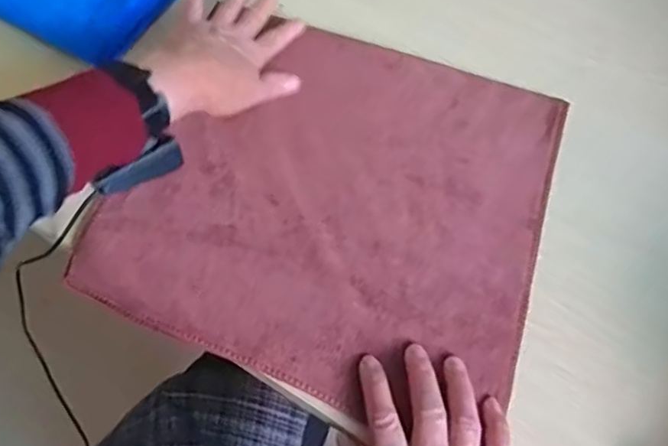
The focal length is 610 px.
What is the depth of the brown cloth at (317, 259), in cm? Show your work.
Opposite edges: (78, 230), (518, 361)
Actual span ~ 36.7 cm
Span in the image = sqrt((518 - 78)**2 + (361 - 230)**2) = 459 px
Depth = focal length * actual span / span in the image = 610 * 36.7 / 459 = 48.8 cm
